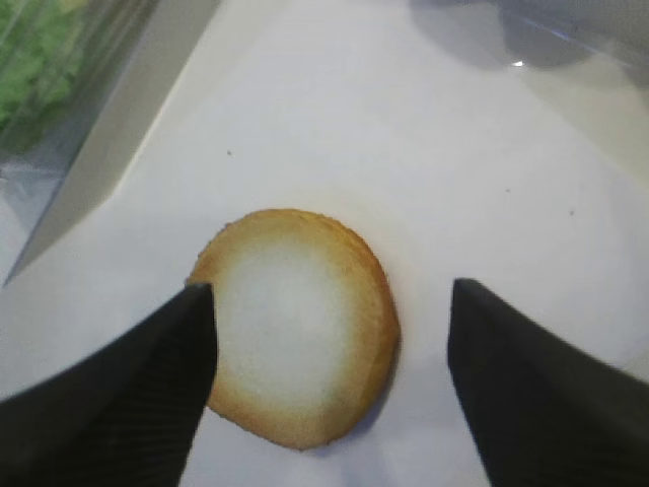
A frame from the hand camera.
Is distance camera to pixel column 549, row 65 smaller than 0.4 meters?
yes
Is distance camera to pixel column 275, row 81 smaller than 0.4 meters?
yes
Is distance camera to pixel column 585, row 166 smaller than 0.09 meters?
no
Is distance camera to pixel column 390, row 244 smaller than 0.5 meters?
yes
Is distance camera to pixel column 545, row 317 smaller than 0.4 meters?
yes
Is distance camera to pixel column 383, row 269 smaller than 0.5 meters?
yes
